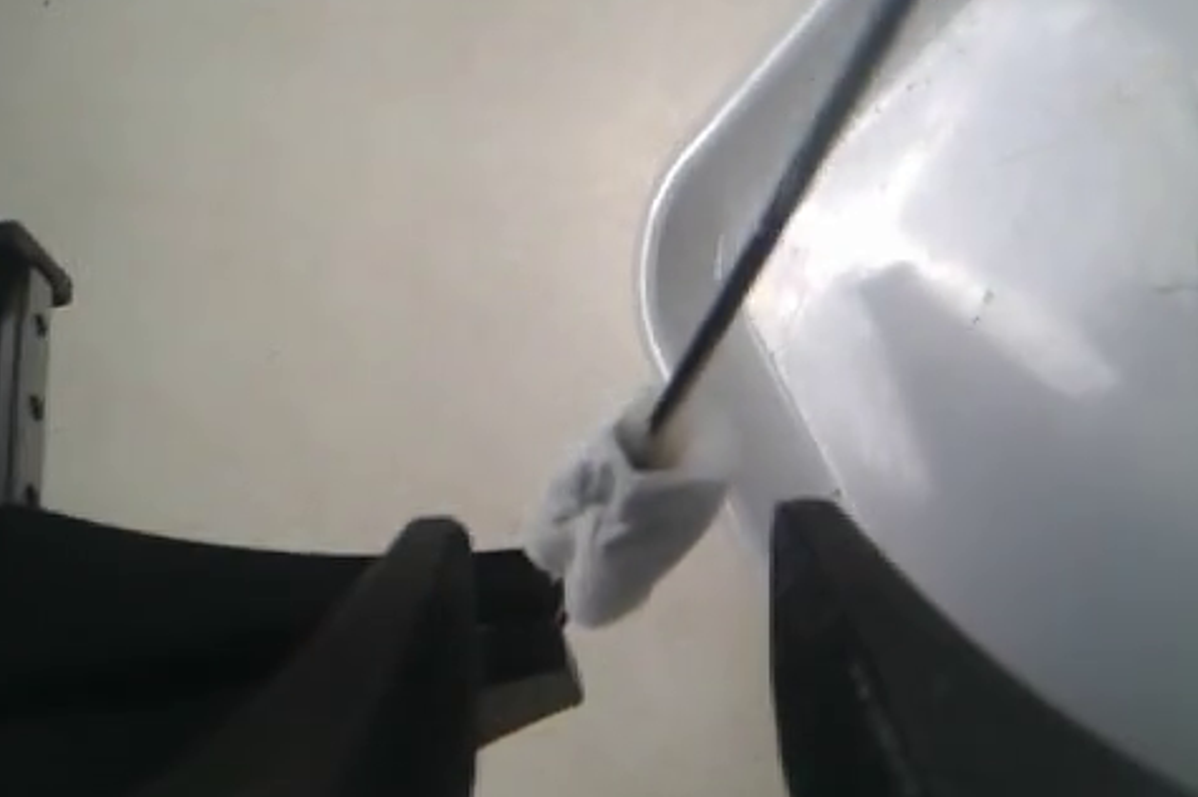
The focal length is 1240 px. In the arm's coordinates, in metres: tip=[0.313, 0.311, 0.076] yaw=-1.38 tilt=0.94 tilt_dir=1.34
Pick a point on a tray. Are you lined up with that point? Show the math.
Tray: pixel (1121, 475)
Going straight down, the gripper lands at: (1115, 505)
Error right in the image ≈ 0.001 m
Error up in the image ≈ 0.005 m
Image right, in the arm's axes = (cos(yaw), sin(yaw)) = (cos(-1.38), sin(-1.38)) = (0.190, -0.982)
Image up, in the arm's axes = (-sin(yaw), cos(yaw)) = (0.982, 0.190)
Move = error right · image right + error up · image up = 0.001 · (0.190, -0.982) + 0.005 · (0.982, 0.190) = (0.005, 0.000) m
Target = tip + move = (0.313, 0.311) + (0.005, 0.000) = (0.318, 0.311) m
Length of the move = √(0.005² + 0.000²) = 0.005 m
Lined up (within 0.02 m)? 0.005 < 0.02, so yes
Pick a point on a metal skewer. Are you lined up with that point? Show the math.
Metal skewer: pixel (836, 102)
Going straight down, the gripper lands at: (1115, 505)
Error right in the image ≈ -0.052 m
Error up in the image ≈ 0.062 m
Image right, in the arm's axes = (cos(yaw), sin(yaw)) = (cos(-1.38), sin(-1.38)) = (0.190, -0.982)
Image up, in the arm's axes = (-sin(yaw), cos(yaw)) = (0.982, 0.190)
Move = error right · image right + error up · image up = -0.052 · (0.190, -0.982) + 0.062 · (0.982, 0.190) = (0.051, 0.063) m
Target = tip + move = (0.313, 0.311) + (0.051, 0.063) = (0.364, 0.374) m
Length of the move = √(0.051² + 0.063²) = 0.081 m
Lined up (within 0.02 m)? 0.081 ≥ 0.02, so no
